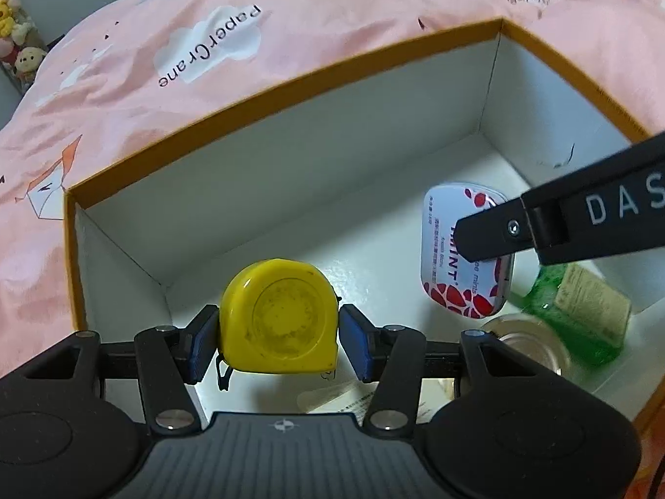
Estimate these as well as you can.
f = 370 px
> Locate a green bottle and estimate the distance from the camera (cm). Write 'can't see it' for anything that's not in the picture.
(585, 311), 16 centimetres
> I'm curious how wide the yellow tape measure is. Round it. Write 'can't see it' for anything that's not in the picture.
~5 centimetres.
> Give a pixel on the orange-edged box, and its distance along the optical axis in cm. Write 'can't see it' for anything that's not in the picture.
(282, 93), 17 centimetres
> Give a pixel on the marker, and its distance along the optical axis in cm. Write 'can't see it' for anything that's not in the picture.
can't see it
> Where in the image can you see the pink bedspread? Write 'can't see it' for anything that's not in the picture.
(184, 22)
